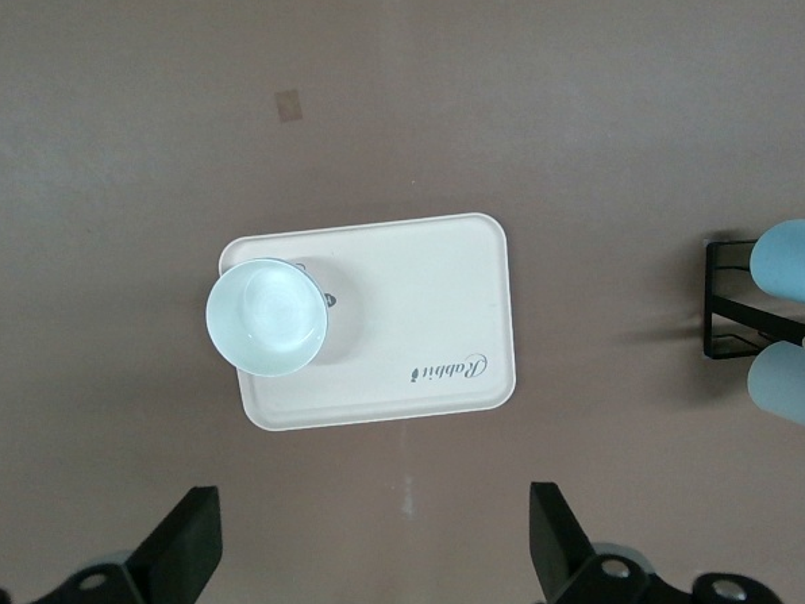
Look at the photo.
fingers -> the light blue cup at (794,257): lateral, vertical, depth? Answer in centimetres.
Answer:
right by 33.4 centimeters, then up by 7.1 centimeters, then forward by 28.2 centimeters
